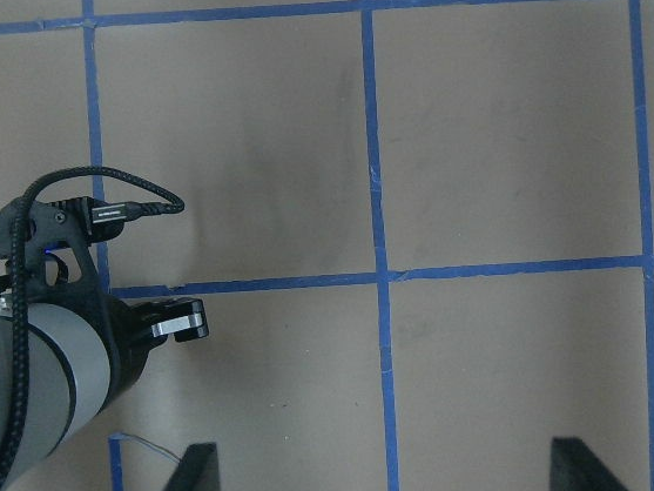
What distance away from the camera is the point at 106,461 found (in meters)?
0.488

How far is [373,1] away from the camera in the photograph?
18.89 inches

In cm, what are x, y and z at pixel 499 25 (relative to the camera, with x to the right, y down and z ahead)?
(15.1, -19.3, 47.8)

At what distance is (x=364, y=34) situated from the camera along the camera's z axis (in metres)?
0.480

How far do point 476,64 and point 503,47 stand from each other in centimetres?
2.8

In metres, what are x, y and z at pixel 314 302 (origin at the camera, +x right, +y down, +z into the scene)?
(-0.011, 0.051, 0.484)

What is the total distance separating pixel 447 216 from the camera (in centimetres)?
48.2

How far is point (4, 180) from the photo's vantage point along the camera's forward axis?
0.486m

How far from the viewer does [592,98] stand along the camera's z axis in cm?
47.8

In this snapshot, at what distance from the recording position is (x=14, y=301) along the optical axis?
26.3 cm

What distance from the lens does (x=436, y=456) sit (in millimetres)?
484

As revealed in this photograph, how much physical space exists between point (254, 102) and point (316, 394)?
26.3 cm

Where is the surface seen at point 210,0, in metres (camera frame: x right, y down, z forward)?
(-0.101, -0.213, 0.482)

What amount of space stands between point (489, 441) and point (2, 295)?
399 millimetres

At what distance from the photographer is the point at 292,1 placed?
481mm

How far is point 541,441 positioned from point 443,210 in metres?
0.225

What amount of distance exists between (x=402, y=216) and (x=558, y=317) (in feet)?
0.546

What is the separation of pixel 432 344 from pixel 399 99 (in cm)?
21.9
